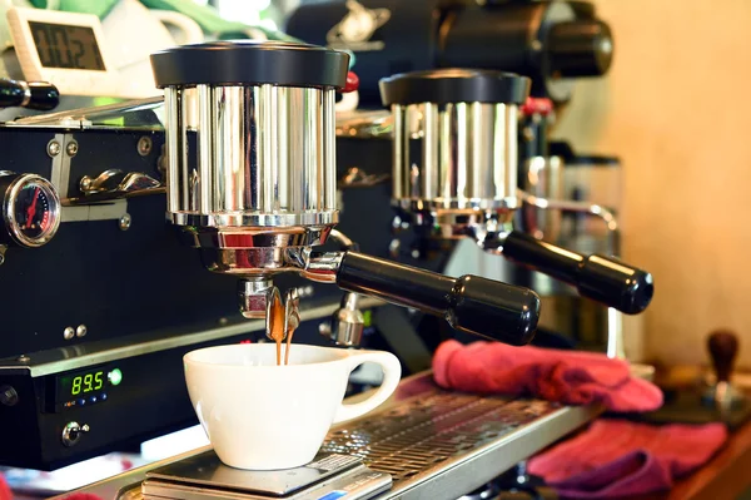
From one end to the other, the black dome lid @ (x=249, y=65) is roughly 10.2 cm.
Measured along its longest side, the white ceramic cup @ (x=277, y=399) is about 10.9 cm.
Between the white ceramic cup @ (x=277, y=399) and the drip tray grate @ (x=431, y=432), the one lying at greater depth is the drip tray grate.
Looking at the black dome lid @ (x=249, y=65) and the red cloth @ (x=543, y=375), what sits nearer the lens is the black dome lid.
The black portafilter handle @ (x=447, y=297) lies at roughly 92.6 cm from the camera.
